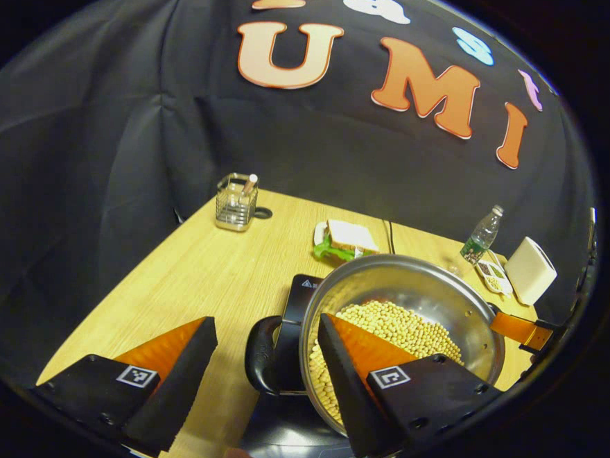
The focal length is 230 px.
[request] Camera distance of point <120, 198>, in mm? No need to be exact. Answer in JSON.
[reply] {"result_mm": 498}
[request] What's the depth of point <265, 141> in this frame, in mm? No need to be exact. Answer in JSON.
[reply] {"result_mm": 648}
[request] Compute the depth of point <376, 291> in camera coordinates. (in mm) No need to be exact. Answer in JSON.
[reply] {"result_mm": 315}
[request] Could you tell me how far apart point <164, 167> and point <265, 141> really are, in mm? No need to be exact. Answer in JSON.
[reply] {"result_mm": 383}
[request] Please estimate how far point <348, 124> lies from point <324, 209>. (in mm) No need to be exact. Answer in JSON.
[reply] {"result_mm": 305}
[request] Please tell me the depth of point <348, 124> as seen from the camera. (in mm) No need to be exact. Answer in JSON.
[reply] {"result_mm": 571}
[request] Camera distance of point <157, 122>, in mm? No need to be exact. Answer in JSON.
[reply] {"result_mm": 542}
